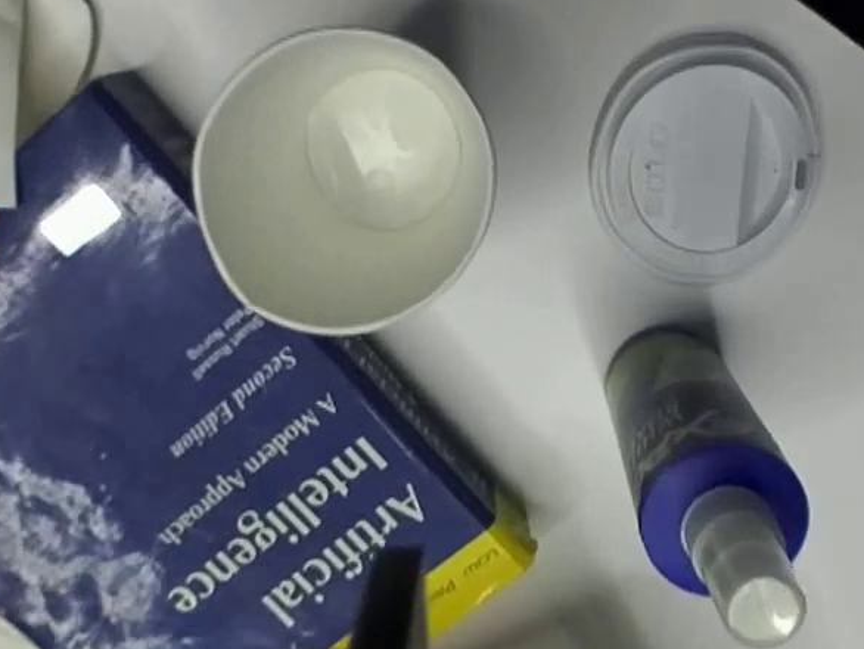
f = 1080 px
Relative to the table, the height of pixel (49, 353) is 4.5 cm.
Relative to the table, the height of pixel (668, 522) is 14.8 cm.
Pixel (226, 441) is 4.8 cm above the table.
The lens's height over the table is 42.4 cm.
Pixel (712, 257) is 1.9 cm above the table.
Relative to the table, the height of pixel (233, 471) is 4.8 cm.
